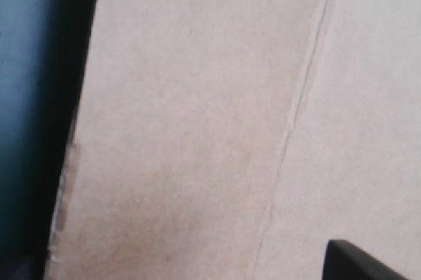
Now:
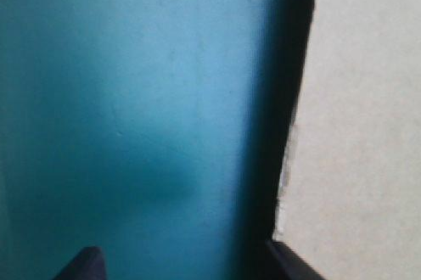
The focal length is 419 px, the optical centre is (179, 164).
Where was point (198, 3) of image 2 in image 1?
out of view
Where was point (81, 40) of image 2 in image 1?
out of view
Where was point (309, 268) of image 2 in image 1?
on the gripper
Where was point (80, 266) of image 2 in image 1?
on the gripper
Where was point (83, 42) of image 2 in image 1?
out of view
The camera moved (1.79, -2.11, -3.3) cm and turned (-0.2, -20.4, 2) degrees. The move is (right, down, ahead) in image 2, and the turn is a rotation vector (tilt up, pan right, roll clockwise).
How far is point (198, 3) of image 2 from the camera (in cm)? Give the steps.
Same point in image 1: out of view, so can't triangulate
Depth ≈ 14.6 cm
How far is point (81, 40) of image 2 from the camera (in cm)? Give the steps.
Same point in image 1: out of view, so can't triangulate
Depth ≈ 14.0 cm
